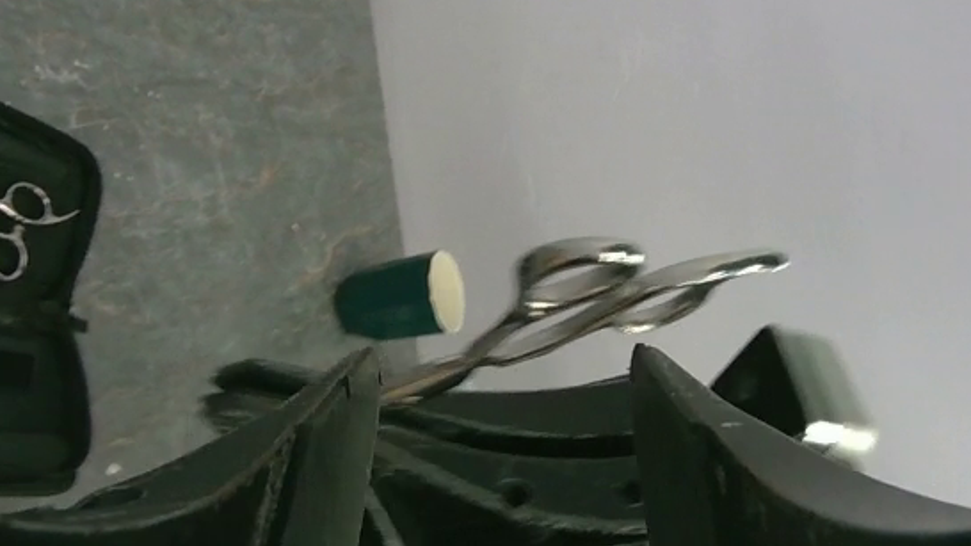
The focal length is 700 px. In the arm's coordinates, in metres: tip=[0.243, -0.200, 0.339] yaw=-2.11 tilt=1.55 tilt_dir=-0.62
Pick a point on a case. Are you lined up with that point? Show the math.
Case: at (9, 383)
Spot straight below the gripper: (220, 409)
Error right in the picture: about 0.096 m, after correcting for the viewing angle (in raw pixels, the point is left of the landing spot)
Error up in the picture: about 0.091 m
Picture right, in the arm's axes = (cos(yaw), sin(yaw)) = (cos(-2.11), sin(-2.11)) = (-0.513, -0.858)
Picture up, in the arm's axes = (-sin(yaw), cos(yaw)) = (0.858, -0.513)
Move = error right * picture right + error up * picture up = 0.096 * (-0.513, -0.858) + 0.091 * (0.858, -0.513) = (0.029, -0.129) m
Goal = tip + move = (0.243, -0.200) + (0.029, -0.129) = (0.272, -0.329) m
Length of the move = sqrt(0.029^2 + (-0.129)^2) = 0.132 m
Lined up (within 0.02 m)? 0.132 >= 0.02, so no
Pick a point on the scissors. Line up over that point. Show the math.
Scissors: at (6, 205)
Spot straight below the gripper: (220, 409)
Error right in the picture: about 0.052 m, after correcting for the viewing angle (in raw pixels, the point is left of the landing spot)
Error up in the picture: about 0.177 m
Picture right, in the arm's axes = (cos(yaw), sin(yaw)) = (cos(-2.11), sin(-2.11)) = (-0.513, -0.858)
Picture up, in the arm's axes = (-sin(yaw), cos(yaw)) = (0.858, -0.513)
Move = error right * picture right + error up * picture up = 0.052 * (-0.513, -0.858) + 0.177 * (0.858, -0.513) = (0.125, -0.135) m
Goal = tip + move = (0.243, -0.200) + (0.125, -0.135) = (0.368, -0.335) m
Length of the move = sqrt(0.125^2 + (-0.135)^2) = 0.184 m
Lined up already (within 0.02 m)? 0.184 >= 0.02, so no
